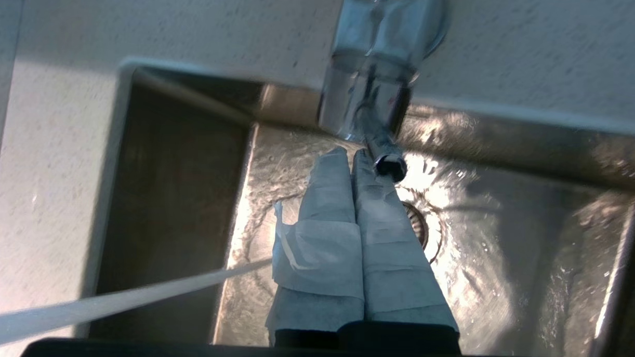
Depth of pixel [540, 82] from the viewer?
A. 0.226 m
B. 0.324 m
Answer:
A
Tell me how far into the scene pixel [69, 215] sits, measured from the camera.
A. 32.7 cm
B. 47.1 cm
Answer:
A
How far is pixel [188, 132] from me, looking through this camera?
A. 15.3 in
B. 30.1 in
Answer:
A
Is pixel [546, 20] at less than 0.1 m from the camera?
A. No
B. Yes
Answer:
A
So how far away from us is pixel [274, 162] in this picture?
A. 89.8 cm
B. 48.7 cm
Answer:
B
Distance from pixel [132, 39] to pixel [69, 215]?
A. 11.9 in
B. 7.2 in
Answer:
B
